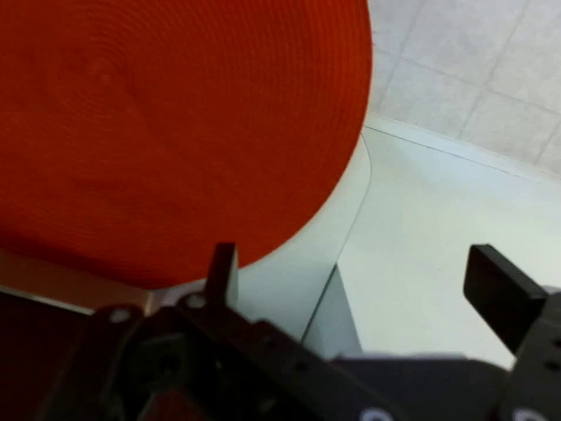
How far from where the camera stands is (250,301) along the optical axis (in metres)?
0.405

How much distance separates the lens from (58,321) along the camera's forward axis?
1.018 ft

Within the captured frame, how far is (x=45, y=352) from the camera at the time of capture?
29.0 cm

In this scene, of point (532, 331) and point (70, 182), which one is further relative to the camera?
point (70, 182)

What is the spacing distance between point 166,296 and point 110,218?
0.089m

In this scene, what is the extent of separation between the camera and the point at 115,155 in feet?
1.082

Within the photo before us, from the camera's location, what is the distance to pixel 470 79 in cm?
103.8

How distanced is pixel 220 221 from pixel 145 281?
0.090 m

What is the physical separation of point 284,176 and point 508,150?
0.986 metres

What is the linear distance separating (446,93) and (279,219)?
0.848 metres

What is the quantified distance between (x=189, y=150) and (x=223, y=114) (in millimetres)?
39

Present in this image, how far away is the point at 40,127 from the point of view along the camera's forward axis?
31.7cm

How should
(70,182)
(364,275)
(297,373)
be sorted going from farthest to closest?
(364,275), (70,182), (297,373)

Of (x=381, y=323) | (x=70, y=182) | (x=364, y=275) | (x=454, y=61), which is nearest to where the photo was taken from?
(x=70, y=182)

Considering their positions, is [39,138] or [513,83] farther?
[513,83]

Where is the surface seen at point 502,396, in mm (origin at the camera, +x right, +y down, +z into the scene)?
(39, 33, 75)

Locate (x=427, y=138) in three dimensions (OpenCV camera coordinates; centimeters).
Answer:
(35.0, -17.2, 102.9)

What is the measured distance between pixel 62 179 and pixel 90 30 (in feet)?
0.385

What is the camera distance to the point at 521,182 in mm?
1014

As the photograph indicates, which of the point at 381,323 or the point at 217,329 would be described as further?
the point at 381,323

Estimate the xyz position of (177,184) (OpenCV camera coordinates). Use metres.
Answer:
(-0.082, -0.021, 0.342)

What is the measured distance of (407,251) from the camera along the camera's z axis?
1.818ft

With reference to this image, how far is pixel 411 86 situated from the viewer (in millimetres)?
1031
